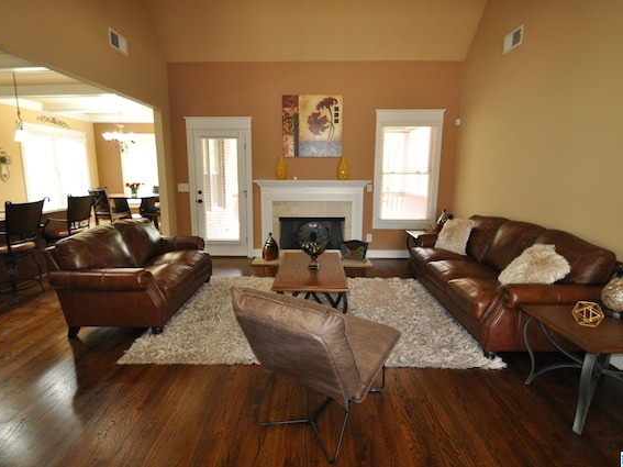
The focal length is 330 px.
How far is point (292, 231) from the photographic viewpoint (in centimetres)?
561

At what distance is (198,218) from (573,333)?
16.7 feet

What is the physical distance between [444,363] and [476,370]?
8.7 inches

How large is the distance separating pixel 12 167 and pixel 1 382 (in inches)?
257

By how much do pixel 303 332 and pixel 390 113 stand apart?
4598 millimetres

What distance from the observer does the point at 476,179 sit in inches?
187

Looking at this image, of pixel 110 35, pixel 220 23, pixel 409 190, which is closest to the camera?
pixel 110 35

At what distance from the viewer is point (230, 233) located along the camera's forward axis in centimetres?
560

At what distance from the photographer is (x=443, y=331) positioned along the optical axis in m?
2.98

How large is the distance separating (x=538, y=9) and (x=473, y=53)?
4.70 ft

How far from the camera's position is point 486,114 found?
4478 millimetres

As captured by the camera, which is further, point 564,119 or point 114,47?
point 114,47

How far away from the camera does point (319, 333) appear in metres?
1.42

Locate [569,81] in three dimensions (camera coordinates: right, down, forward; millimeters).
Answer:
(2372, -1394, 3041)

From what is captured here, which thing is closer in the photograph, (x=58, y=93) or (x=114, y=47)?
(x=114, y=47)

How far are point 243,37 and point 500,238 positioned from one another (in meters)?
4.39

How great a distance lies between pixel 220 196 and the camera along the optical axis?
5.48 m

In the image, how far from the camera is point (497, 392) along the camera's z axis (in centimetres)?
221

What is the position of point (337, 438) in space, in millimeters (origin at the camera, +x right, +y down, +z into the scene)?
(145, 1135, 1816)

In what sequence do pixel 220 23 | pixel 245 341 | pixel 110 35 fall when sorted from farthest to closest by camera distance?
pixel 220 23
pixel 110 35
pixel 245 341

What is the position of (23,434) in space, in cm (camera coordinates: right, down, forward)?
(-161, 112, 182)

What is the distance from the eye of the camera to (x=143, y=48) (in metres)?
4.36
